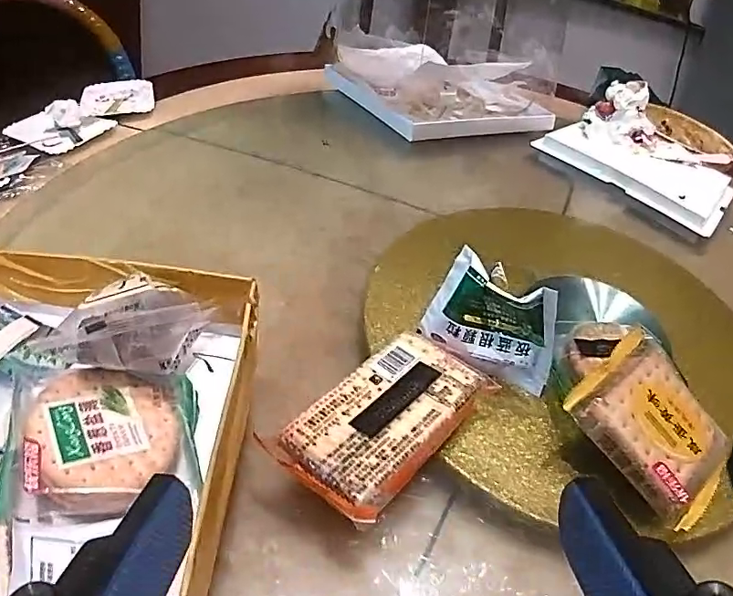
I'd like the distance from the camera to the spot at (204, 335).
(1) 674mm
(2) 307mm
(2)
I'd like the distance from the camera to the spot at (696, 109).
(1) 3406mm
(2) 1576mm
(2)
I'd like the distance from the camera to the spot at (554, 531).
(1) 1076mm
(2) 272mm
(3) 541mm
(2)
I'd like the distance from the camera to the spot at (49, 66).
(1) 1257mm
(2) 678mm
(1)
